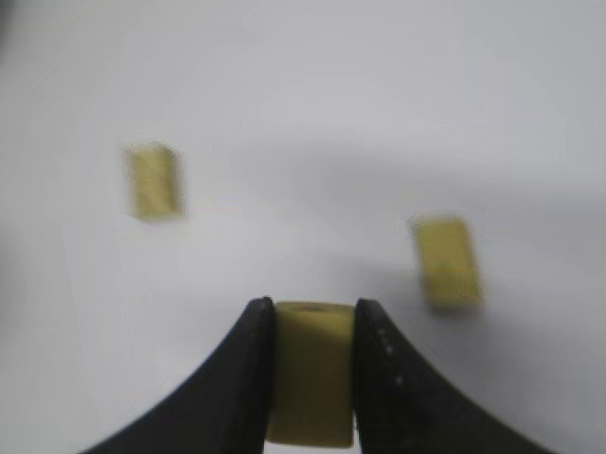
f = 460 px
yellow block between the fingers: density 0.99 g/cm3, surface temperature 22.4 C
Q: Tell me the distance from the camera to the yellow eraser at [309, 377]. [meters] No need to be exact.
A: 0.11 meters
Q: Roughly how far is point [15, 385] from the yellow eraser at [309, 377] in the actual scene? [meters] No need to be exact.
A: 0.23 meters
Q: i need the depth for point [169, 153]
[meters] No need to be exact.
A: 0.27 meters
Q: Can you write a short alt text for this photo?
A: Dark gripper fingers reach around a yellow block on a pale surface, with other yellow blocks nearby.
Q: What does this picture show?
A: A blurry view of small yellow rectangular pieces on a whitish surface, one of them between two dark gripper fingers.
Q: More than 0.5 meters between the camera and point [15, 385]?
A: no
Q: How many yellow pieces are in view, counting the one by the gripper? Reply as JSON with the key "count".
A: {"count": 3}
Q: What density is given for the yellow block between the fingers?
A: 0.99 g/cm3
